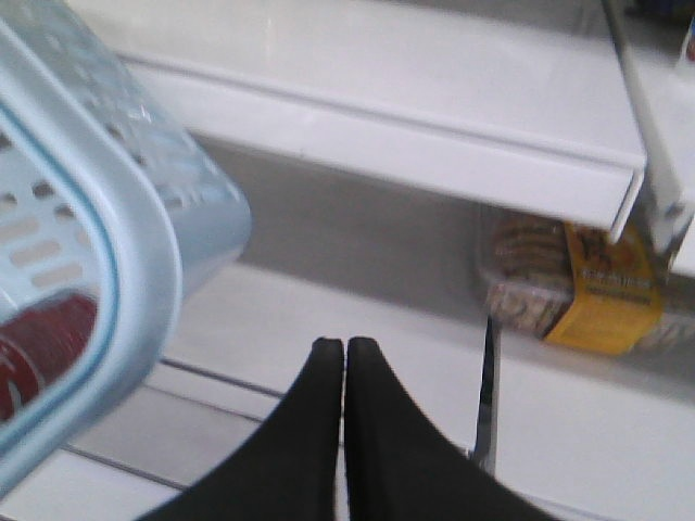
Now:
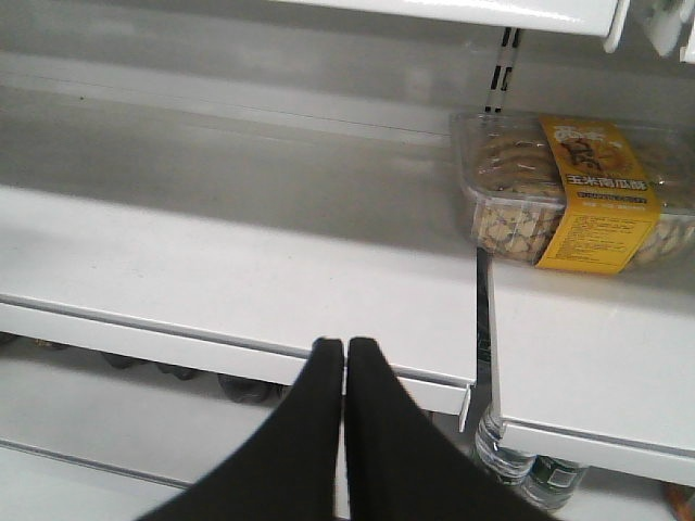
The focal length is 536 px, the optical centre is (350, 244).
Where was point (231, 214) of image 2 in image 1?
[264, 262]
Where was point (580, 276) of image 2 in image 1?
[583, 354]
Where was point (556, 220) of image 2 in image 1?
[564, 306]
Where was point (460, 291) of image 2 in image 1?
[469, 358]
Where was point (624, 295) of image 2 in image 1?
[622, 379]
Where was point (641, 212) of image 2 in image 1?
[643, 309]
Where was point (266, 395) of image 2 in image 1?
hidden
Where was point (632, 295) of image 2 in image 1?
[630, 379]
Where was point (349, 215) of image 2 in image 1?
[372, 271]
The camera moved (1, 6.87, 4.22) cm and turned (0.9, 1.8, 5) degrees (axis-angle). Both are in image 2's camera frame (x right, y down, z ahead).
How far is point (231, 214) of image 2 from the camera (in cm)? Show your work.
Same point in image 1: (264, 262)
Lens distortion: small
Without the rotation = (264, 262) rotated by (-0.9, -1.8, -5) degrees = (249, 279)
Shift in y = 279 - 214 = 65 px
Pixels from centre = 279 - 244 = 35 px
Depth = (focal length * move down - pixels from centre * move ahead) / shift = (536 * 6.87 - 35 * 4.22) / 65 = (3682.32 - 147.7) / 65 = 3534.62 / 65 = 54.4 cm
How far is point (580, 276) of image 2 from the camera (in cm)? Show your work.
Same point in image 1: (583, 354)
Lens distortion: small
Without the rotation = (583, 354) rotated by (-0.9, -1.8, -5) degrees = (573, 341)
Shift in y = 341 - 276 = 65 px
Pixels from centre = 341 - 244 = 97 px
Depth = (focal length * move down - pixels from centre * move ahead) / shift = (536 * 6.87 - 97 * 4.22) / 65 = (3682.32 - 409.34) / 65 = 3272.98 / 65 = 50.4 cm
